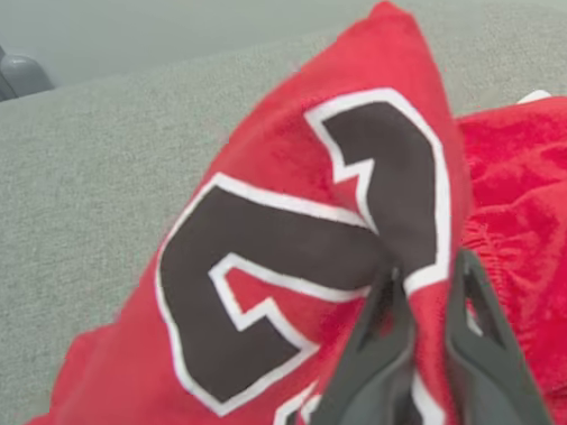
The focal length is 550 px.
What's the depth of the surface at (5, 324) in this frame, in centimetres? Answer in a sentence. The range from the camera to the surface at (5, 324) is 27 centimetres.
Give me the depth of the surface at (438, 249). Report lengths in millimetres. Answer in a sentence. In this image, the depth of the surface at (438, 249) is roughly 89 millimetres.
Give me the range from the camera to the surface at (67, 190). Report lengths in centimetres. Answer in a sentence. The z-distance from the camera to the surface at (67, 190) is 32 centimetres.
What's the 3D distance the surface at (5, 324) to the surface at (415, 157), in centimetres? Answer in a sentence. The surface at (5, 324) and the surface at (415, 157) are 24 centimetres apart.
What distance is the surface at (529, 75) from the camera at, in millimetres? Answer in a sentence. Relative to the camera, the surface at (529, 75) sits at a depth of 333 millimetres.
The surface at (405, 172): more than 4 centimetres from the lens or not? yes
